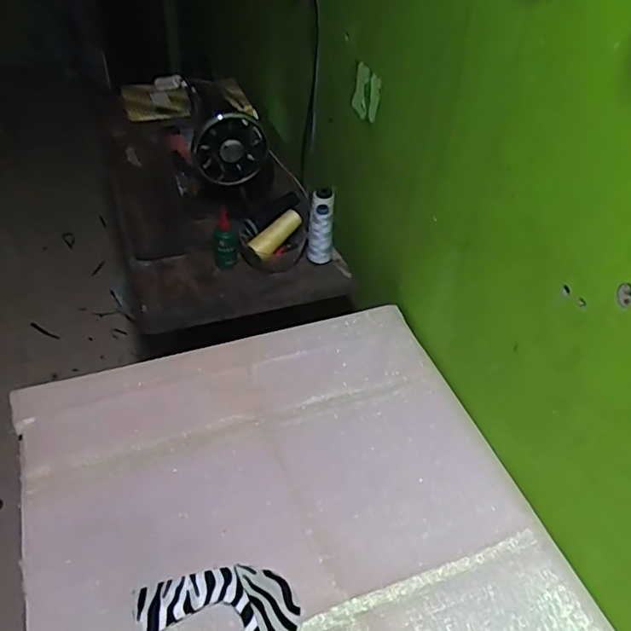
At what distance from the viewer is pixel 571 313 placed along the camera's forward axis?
601 millimetres

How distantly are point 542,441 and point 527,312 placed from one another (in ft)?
0.529

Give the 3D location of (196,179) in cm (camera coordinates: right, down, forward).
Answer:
(-24.7, -28.3, 118.4)

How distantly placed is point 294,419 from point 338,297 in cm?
29.8

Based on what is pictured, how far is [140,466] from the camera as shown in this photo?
2.499 ft

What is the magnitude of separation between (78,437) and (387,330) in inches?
19.65

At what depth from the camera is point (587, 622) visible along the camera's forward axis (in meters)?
0.640

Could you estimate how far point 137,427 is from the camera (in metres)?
0.814

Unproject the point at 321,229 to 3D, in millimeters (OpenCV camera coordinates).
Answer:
(12, -157, 1040)

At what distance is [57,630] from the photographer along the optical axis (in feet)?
1.982

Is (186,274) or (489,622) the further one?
(186,274)

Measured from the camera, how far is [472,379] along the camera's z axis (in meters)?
0.821

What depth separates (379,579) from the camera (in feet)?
2.184

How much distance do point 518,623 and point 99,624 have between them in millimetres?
460

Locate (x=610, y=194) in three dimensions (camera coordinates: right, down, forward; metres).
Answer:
(0.282, -0.115, 0.543)

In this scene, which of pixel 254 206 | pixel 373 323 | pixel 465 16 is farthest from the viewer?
pixel 254 206

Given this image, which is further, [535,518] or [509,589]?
[535,518]

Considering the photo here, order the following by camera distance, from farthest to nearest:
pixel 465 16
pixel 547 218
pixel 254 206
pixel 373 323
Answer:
pixel 254 206 → pixel 373 323 → pixel 465 16 → pixel 547 218

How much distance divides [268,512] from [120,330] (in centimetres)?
148.5

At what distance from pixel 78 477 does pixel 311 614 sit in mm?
346

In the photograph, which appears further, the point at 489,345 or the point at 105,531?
the point at 489,345

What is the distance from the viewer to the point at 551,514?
71.2 cm

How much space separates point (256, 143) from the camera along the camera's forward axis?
104.9 centimetres
